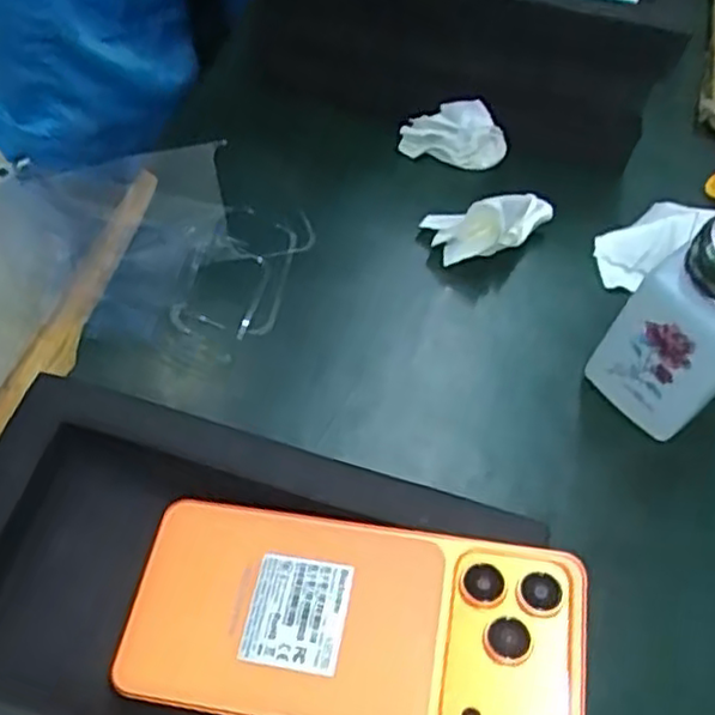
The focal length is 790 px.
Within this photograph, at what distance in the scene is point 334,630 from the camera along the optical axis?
0.28 meters

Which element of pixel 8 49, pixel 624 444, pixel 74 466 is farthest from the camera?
pixel 8 49

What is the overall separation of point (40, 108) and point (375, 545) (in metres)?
0.43

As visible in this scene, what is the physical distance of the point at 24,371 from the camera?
355mm

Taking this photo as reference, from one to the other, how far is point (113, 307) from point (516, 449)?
0.20m

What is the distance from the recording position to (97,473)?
1.026 ft

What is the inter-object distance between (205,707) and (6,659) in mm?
73

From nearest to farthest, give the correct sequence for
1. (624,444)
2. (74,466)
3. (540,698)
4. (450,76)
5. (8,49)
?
(540,698), (74,466), (624,444), (450,76), (8,49)

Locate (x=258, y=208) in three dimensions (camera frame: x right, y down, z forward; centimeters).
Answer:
(-5.3, -7.9, 41.9)

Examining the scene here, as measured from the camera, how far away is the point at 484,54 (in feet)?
1.33

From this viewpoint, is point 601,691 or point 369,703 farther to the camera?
point 601,691

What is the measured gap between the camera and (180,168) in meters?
0.43

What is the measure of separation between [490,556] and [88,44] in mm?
443

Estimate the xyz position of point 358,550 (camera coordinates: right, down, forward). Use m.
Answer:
(0.000, 0.073, 0.300)

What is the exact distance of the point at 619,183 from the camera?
458 mm

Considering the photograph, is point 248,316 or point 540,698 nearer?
point 540,698

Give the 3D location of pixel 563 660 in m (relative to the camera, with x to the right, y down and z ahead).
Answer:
(0.070, 0.104, 0.270)

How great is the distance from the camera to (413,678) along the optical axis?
0.27 meters

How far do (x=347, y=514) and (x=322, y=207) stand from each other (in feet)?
0.64

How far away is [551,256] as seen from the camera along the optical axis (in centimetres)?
44.5

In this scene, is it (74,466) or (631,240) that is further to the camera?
(631,240)

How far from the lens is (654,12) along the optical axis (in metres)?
0.42

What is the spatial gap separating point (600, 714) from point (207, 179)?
316 millimetres
